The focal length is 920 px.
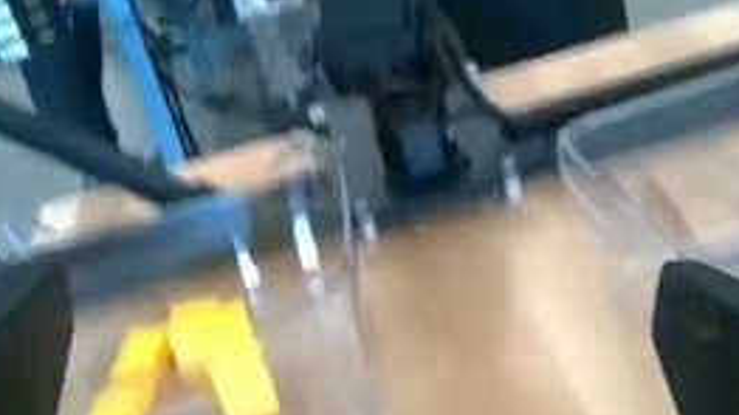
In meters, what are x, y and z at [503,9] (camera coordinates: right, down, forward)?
(0.366, -0.552, 2.565)

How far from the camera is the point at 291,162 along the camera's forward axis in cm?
75.6

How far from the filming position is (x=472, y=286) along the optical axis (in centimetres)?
58.1

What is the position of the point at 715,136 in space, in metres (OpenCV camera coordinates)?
(0.239, -0.050, 0.661)

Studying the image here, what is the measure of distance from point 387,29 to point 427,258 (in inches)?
6.08

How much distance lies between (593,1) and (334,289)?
2.106 m

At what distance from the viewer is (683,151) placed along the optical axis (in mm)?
658

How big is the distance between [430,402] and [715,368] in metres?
0.415

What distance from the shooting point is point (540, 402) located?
48.7cm

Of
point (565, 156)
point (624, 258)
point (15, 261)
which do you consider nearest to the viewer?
point (565, 156)

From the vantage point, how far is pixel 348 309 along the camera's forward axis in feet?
1.932

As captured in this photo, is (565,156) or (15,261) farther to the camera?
(15,261)

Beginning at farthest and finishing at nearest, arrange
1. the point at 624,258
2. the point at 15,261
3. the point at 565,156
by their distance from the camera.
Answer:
the point at 15,261
the point at 624,258
the point at 565,156

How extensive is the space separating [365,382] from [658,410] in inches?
6.13

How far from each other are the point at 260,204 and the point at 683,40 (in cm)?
38.4

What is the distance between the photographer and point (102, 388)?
574 mm

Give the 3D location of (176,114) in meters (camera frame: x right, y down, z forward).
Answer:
(-0.448, -0.215, 2.062)

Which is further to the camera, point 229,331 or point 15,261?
point 15,261

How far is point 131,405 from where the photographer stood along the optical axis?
1.773 ft

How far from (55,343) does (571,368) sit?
1.393ft

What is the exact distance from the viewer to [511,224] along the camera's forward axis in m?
0.633

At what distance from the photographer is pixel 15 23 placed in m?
1.832

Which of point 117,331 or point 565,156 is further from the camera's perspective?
point 117,331
